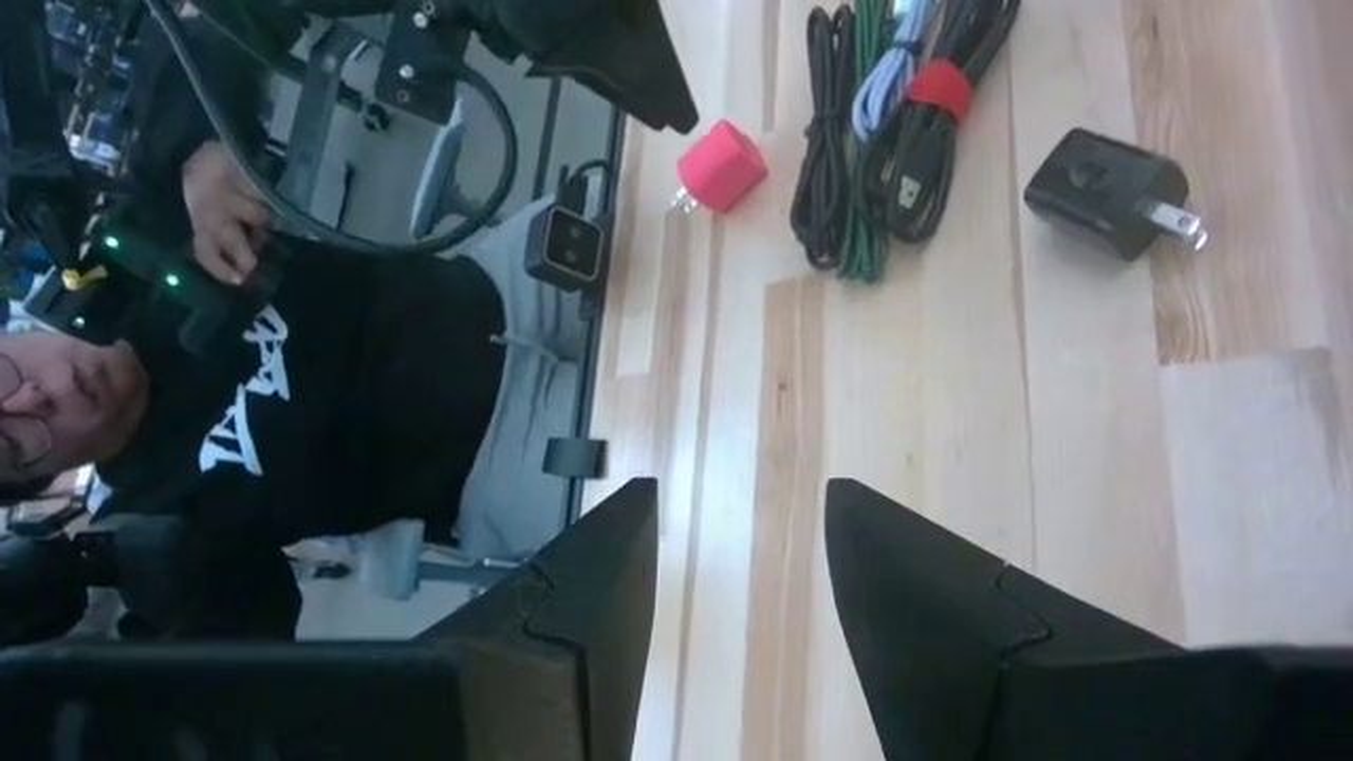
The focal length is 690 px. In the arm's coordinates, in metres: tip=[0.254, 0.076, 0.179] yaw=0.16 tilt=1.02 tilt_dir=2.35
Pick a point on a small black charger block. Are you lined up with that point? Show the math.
Small black charger block: pixel (1106, 189)
Where the gripper would land if lowered straight down: (1093, 598)
Error right in the picture ≈ 0.043 m
Error up in the picture ≈ 0.132 m
Picture right, in the arm's axes = (cos(yaw), sin(yaw)) = (cos(0.16), sin(0.16)) = (0.987, 0.159)
Picture up, in the arm's axes = (-sin(yaw), cos(yaw)) = (-0.159, 0.987)
Move = error right × picture right + error up × picture up = 0.043 × (0.987, 0.159) + 0.132 × (-0.159, 0.987) = (0.021, 0.137) m
Target = tip + move = (0.254, 0.076) + (0.021, 0.137) = (0.275, 0.213) m
Length of the move = √(0.021² + 0.137²) = 0.139 m
Lined up (within 0.02 m)? 0.139 ≥ 0.02, so no
